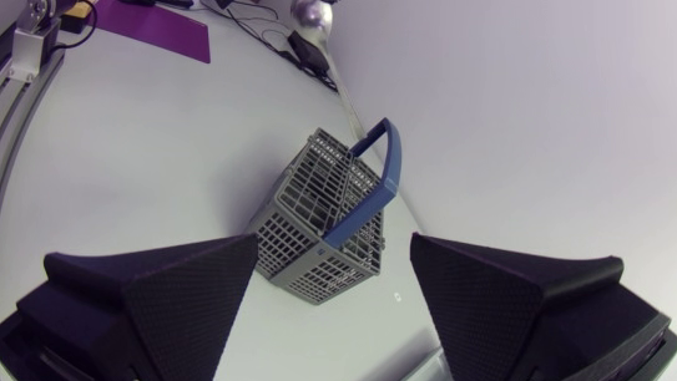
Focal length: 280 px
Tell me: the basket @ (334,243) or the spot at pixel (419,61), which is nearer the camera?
basket @ (334,243)

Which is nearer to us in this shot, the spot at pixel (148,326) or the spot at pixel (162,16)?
spot at pixel (148,326)

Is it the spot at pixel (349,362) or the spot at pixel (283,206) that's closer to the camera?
spot at pixel (283,206)

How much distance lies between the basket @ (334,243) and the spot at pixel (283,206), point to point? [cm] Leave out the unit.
6.4

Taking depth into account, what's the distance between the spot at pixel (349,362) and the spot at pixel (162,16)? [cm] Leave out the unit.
87.1

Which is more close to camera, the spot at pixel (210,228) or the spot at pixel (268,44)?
spot at pixel (210,228)

